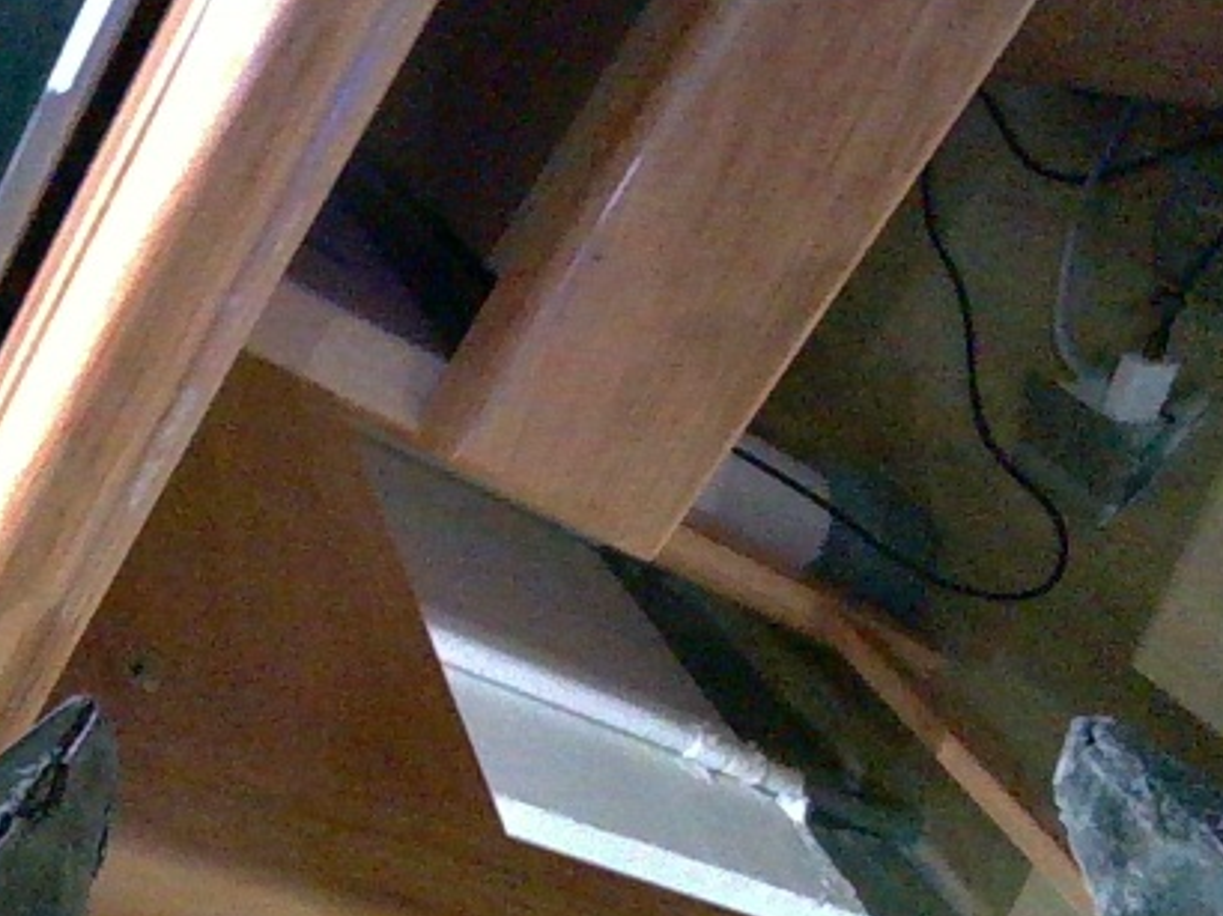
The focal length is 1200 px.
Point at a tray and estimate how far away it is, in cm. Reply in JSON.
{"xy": [809, 129], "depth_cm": 17.6}
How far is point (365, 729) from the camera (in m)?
0.313
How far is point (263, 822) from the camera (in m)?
0.256
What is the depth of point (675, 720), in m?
0.803
